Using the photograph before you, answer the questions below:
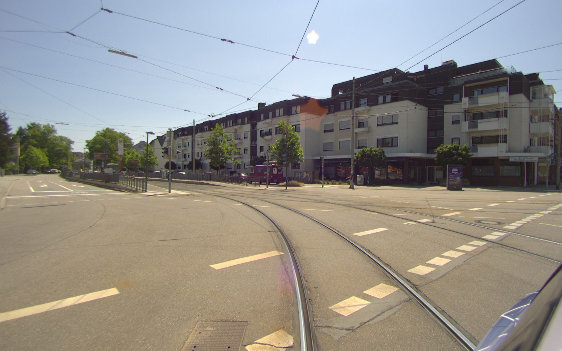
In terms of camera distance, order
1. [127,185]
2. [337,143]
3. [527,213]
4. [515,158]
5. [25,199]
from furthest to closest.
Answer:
[337,143] > [515,158] > [127,185] > [25,199] > [527,213]

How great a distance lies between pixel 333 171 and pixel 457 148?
16.6 meters

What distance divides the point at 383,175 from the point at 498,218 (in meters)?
29.9

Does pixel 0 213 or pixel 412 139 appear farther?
pixel 412 139

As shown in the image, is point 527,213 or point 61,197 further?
point 61,197

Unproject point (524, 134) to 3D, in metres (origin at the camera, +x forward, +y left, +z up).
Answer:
(31.94, -27.12, 3.99)

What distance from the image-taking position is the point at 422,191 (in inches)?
941

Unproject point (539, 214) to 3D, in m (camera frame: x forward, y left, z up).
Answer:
(10.64, -9.58, -1.49)

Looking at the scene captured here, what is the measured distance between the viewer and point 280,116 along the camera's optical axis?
46854 millimetres

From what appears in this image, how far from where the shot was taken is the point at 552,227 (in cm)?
790

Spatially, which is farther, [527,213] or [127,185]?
[127,185]

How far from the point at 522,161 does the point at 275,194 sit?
108 ft

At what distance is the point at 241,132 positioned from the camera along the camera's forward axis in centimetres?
5590

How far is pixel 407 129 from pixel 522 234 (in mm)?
30702

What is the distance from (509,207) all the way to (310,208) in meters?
8.82

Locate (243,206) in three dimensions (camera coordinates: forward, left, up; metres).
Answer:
(12.40, 1.45, -1.43)

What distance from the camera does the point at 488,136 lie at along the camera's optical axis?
38706 millimetres

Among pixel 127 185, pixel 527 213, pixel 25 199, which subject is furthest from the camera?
pixel 127 185

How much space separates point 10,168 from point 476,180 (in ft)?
347

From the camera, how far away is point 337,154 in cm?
4053

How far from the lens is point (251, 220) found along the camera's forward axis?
910 centimetres

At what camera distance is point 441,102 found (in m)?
38.2

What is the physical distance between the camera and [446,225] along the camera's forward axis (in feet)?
27.3
